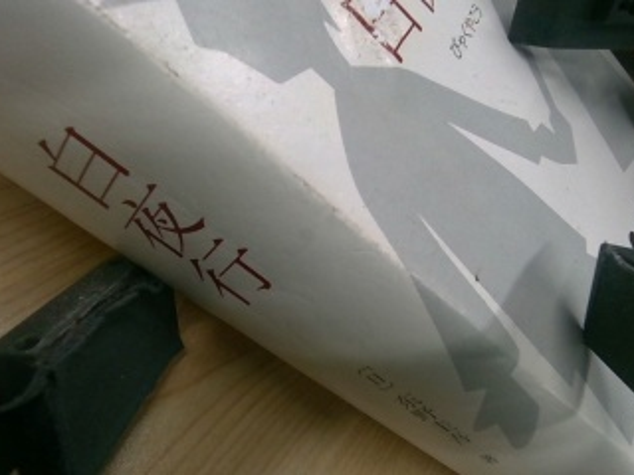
Q: How far back from the lens is the surface at (563, 448)? Tell me briefly.
A: I'd estimate 8.3 cm.
Q: How far back from the lens is the surface at (175, 264)? Tell me briefly.
A: I'd estimate 7.1 cm.
Q: How far back from the lens is the surface at (454, 210)? Tell me briefly.
A: I'd estimate 7.7 cm.
